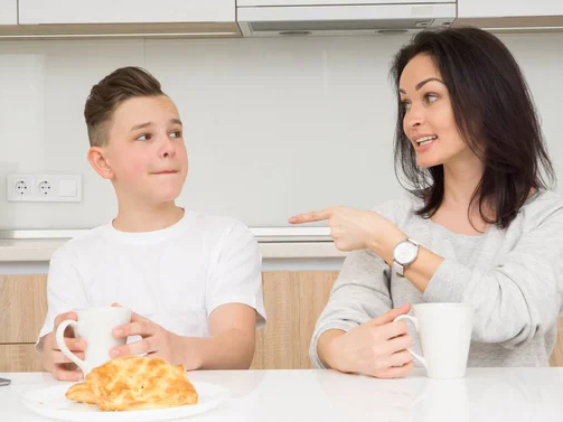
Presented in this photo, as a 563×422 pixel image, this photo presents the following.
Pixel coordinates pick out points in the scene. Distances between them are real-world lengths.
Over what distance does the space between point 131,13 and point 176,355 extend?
1702mm

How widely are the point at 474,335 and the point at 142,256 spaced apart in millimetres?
626

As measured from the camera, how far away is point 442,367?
3.35 ft

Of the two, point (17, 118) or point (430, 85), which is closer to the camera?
point (430, 85)

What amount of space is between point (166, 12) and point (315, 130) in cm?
67

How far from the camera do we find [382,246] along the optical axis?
4.18 ft

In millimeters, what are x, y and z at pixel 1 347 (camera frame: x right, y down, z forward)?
(-796, 388, 2429)

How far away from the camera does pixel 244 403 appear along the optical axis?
877 millimetres

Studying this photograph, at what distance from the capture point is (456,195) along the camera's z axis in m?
1.52

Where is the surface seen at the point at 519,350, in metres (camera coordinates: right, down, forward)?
(0.37, 0.22, 1.33)

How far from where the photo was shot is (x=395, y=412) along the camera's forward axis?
830mm

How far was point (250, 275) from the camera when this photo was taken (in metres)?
1.52

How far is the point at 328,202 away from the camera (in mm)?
2963

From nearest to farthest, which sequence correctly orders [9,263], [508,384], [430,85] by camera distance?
[508,384] → [430,85] → [9,263]

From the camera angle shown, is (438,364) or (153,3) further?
(153,3)

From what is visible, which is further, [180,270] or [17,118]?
[17,118]

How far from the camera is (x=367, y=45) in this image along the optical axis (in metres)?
2.98

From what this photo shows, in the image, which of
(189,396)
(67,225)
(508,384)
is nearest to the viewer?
(189,396)

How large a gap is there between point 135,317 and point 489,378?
0.46m

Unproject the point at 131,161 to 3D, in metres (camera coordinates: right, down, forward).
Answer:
(-0.27, -0.09, 1.57)

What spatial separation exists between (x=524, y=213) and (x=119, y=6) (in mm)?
1654

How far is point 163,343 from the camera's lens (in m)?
1.16

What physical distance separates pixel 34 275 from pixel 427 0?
56.3 inches
